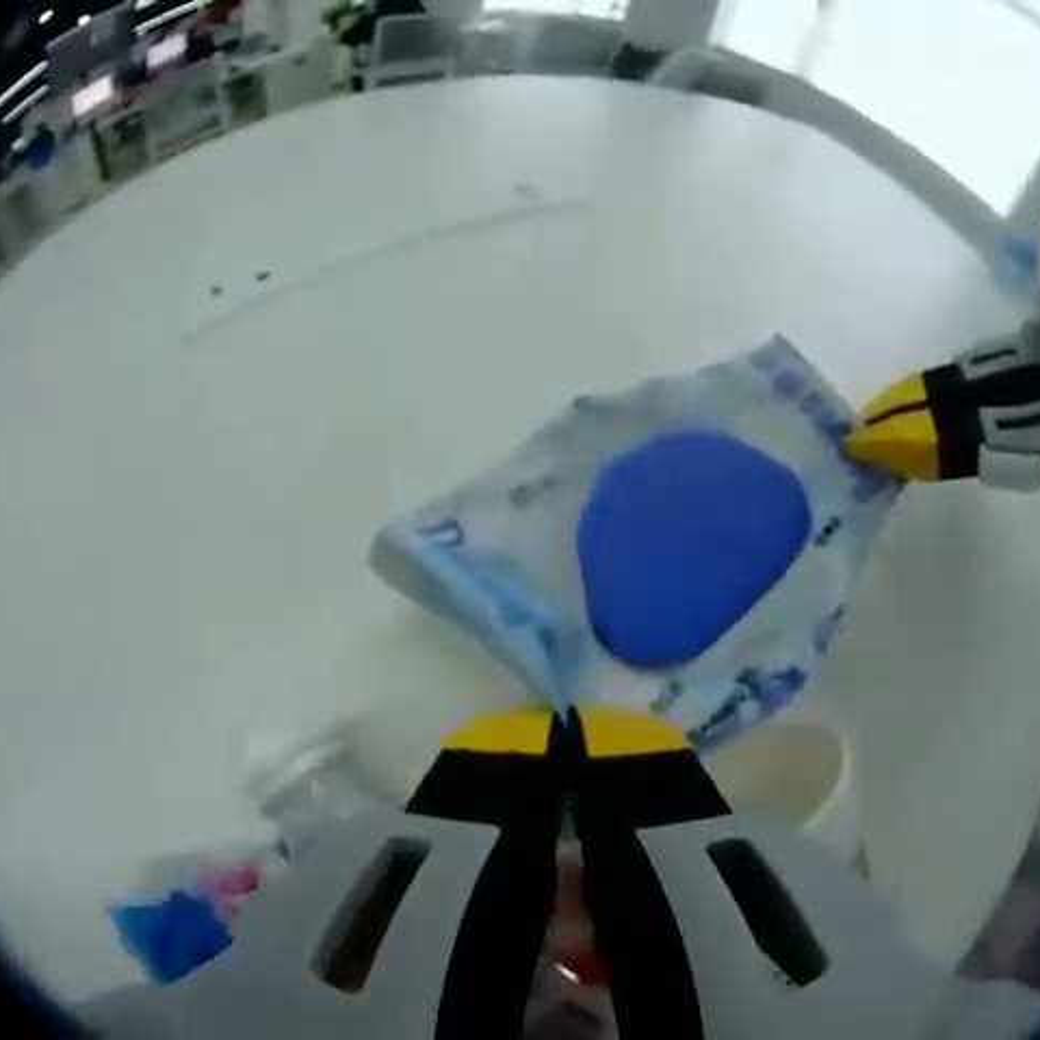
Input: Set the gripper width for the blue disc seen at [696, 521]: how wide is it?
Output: 7.4 cm
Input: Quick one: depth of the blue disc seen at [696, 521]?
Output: 16.2 cm
